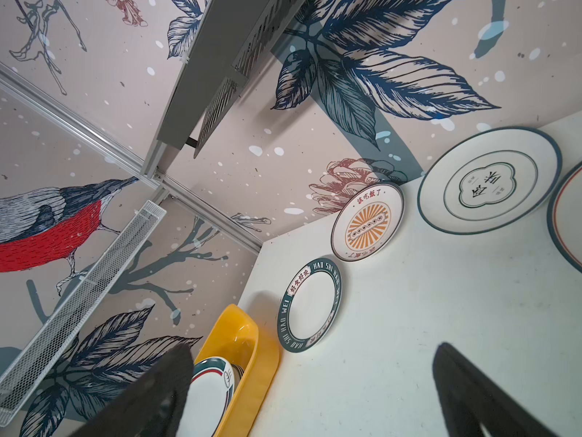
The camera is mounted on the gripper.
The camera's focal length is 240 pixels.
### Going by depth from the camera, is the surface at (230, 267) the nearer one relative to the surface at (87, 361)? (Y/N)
N

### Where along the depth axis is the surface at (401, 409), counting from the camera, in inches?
10.9 inches

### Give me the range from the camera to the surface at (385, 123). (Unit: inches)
16.7 inches

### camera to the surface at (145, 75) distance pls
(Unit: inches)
20.9 inches

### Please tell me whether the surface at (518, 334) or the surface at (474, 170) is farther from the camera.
the surface at (474, 170)

